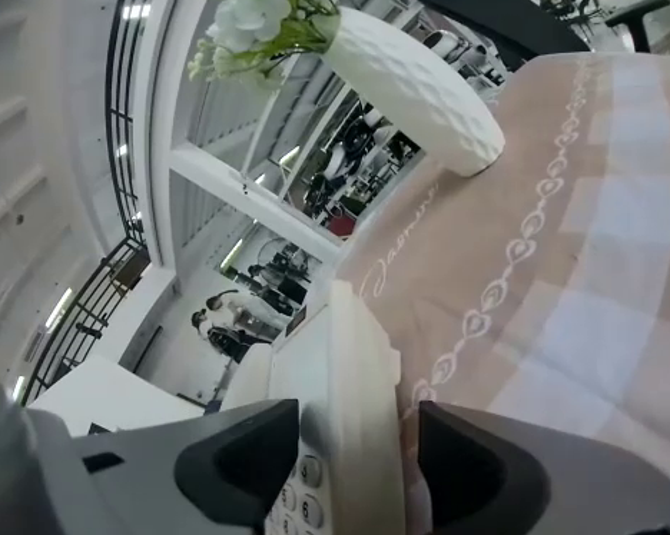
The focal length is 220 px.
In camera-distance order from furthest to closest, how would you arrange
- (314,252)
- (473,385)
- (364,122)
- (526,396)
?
(314,252)
(364,122)
(473,385)
(526,396)

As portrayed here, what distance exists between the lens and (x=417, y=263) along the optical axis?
189 mm

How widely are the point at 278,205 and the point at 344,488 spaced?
7.198 ft

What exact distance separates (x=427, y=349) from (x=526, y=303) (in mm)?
65

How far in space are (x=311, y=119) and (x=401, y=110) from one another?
6.70 meters

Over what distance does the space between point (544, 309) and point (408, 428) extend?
0.09 meters

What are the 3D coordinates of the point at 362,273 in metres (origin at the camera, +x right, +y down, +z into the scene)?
(0.038, 0.009, 0.298)

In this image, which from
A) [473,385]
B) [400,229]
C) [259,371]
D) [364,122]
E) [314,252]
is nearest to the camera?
[473,385]

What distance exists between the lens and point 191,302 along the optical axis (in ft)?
13.54

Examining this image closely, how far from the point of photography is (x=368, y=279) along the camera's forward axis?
0.27 metres

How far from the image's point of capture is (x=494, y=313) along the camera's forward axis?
9.3cm

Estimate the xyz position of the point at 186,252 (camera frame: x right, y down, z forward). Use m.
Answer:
(-2.936, -0.360, 3.933)

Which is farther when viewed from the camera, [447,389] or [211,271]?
[211,271]

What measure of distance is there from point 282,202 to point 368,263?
6.378 feet

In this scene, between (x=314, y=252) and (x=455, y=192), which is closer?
(x=455, y=192)

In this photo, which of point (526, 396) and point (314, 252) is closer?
point (526, 396)

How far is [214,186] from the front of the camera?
1.96m

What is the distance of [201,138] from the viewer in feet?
8.05

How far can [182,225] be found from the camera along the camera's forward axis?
2.96 meters

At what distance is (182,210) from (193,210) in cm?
77.4

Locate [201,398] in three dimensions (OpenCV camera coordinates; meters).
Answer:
(-2.599, 2.370, 3.321)

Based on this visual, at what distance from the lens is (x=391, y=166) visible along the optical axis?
152.17 inches

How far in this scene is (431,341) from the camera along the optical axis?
12.2 centimetres
